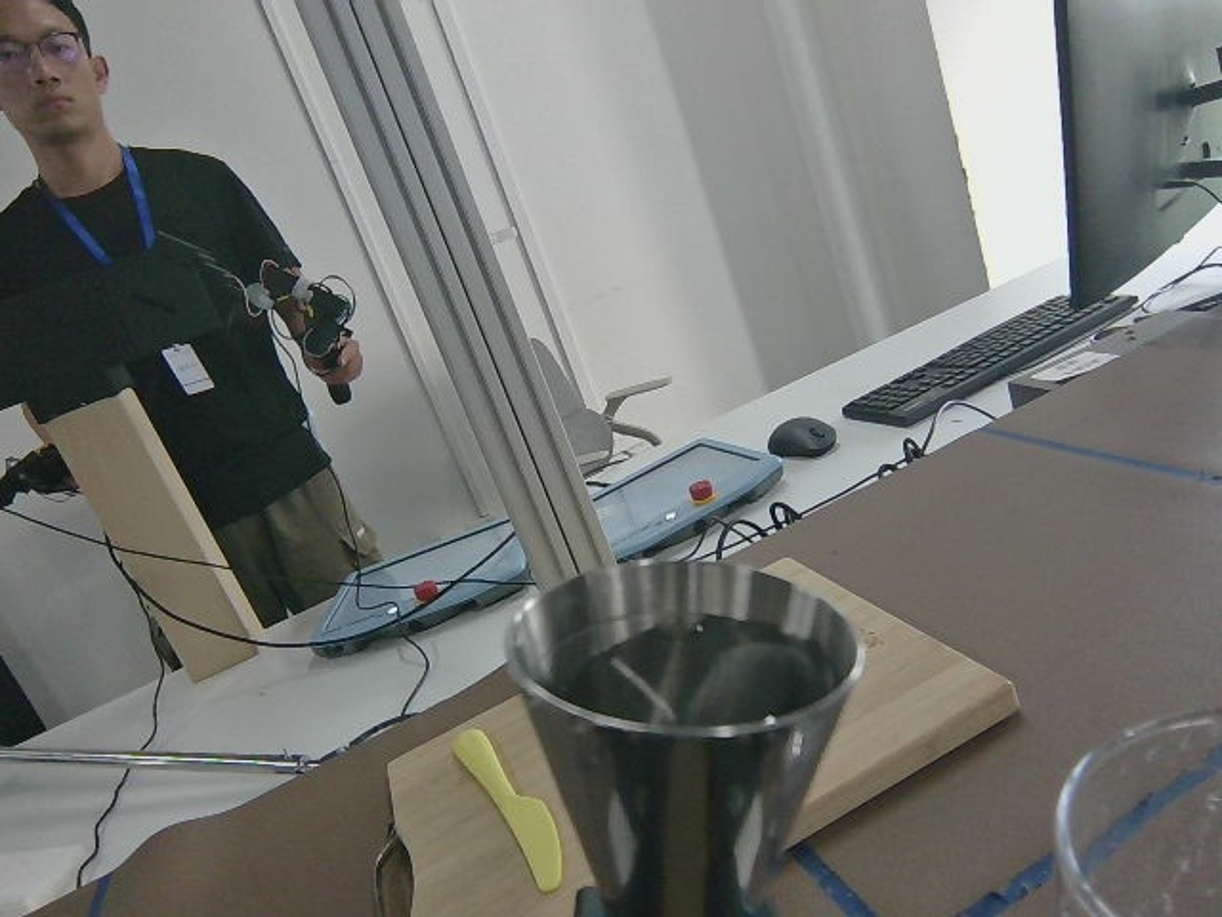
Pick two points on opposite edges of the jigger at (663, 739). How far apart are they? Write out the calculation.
Real span ≈ 4.8 cm
Endpoints: (539, 739), (827, 739)
Span in pixels = 827 − 539 = 288 px
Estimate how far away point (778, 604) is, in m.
0.181
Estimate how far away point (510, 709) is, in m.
0.615
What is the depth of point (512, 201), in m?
2.548
